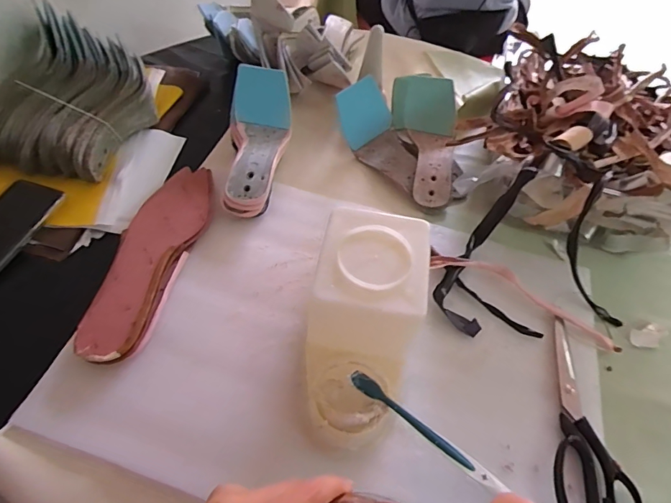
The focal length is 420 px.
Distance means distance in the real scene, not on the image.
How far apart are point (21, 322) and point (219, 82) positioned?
471 millimetres

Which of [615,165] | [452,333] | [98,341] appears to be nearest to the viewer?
[98,341]

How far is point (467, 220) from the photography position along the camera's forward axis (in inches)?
22.78

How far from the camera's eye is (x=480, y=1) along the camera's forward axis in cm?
114.3

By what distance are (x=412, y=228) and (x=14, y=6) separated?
0.63m

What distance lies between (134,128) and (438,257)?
448 millimetres

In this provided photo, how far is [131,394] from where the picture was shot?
390mm

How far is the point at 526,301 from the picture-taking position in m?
0.48

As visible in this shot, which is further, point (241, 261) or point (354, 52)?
point (354, 52)

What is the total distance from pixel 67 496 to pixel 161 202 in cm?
32.4

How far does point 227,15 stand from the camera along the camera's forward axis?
72.3cm

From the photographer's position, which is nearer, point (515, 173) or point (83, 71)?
point (515, 173)

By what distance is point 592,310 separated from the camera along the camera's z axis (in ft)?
1.59

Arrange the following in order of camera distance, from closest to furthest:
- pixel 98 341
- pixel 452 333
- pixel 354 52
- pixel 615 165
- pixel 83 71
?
pixel 98 341
pixel 452 333
pixel 615 165
pixel 83 71
pixel 354 52

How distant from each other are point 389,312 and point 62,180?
17.76 inches

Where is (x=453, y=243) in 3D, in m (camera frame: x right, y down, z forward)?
(0.147, -0.010, 0.528)

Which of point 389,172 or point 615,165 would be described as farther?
point 389,172

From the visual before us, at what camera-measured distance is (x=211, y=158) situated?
0.60 m

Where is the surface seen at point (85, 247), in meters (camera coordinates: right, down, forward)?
(-0.295, -0.005, 0.498)

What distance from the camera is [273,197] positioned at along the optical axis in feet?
1.84

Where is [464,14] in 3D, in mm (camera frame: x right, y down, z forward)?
(363, -670, 1189)

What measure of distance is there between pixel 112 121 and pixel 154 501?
0.45m

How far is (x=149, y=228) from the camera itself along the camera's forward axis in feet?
1.63
